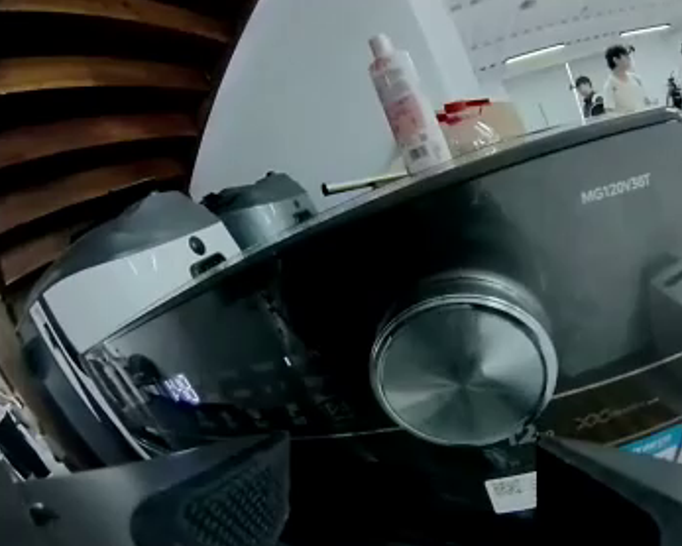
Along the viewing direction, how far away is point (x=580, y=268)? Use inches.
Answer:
3.0 in.
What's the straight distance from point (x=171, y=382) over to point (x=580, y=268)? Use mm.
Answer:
Roughly 230 mm in a straight line.
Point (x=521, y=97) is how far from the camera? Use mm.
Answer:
Somewhere near 4724 mm.
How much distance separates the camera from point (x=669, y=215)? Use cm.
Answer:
Maybe 5.9 cm.
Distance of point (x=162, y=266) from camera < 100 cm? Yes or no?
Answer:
yes
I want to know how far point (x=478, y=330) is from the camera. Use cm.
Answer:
Maybe 7.9 cm.
